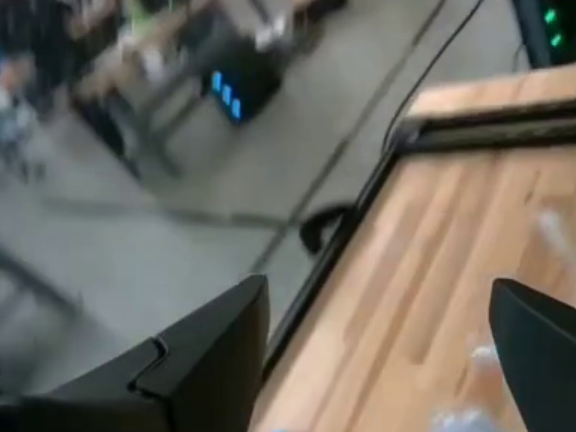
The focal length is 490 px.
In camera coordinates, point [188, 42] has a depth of 364 cm.
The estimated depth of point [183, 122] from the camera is 368 cm.
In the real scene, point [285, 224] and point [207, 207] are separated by 77 cm, point to point.
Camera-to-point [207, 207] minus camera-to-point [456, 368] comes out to 263 cm.
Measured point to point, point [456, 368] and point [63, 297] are 315 cm apart.
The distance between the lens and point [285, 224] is 250 cm.
